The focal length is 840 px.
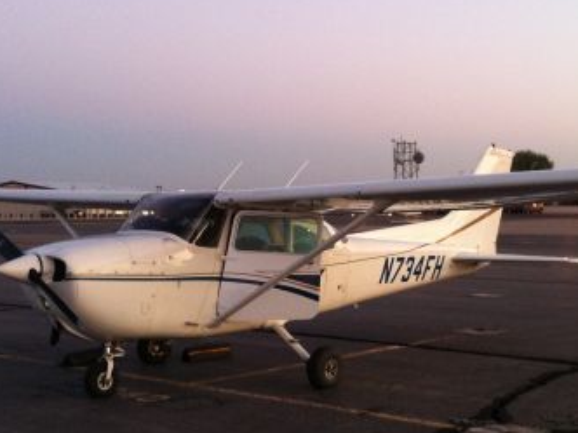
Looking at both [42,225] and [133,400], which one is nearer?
[133,400]

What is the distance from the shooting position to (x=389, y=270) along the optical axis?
1061 cm

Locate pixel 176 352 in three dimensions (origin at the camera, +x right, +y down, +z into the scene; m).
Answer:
(-1.41, 1.71, 10.59)

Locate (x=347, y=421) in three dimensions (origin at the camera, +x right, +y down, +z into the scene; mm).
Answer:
(498, 1753, 7110)

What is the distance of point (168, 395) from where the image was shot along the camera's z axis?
817 centimetres

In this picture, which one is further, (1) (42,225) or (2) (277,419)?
(1) (42,225)

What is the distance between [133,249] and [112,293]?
479 mm

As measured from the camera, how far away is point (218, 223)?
28.5 ft

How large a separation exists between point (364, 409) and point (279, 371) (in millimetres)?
2112

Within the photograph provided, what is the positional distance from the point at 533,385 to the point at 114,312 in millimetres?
4256

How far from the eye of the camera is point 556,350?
10.7 m

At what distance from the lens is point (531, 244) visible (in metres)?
35.2

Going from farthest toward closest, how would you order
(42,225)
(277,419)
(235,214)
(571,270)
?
(42,225) → (571,270) → (235,214) → (277,419)

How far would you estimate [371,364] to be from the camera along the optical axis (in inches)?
390

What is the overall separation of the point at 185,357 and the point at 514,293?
35.5 ft

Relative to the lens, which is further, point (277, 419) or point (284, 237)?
point (284, 237)

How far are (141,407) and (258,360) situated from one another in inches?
106

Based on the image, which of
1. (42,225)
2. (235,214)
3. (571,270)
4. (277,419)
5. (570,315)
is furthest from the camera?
(42,225)

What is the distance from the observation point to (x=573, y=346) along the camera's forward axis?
10956mm

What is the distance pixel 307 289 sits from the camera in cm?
929

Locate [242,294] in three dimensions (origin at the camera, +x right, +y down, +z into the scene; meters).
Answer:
(-0.47, 0.81, 8.68)

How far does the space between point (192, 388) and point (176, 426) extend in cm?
153

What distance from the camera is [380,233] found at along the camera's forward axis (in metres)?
11.3
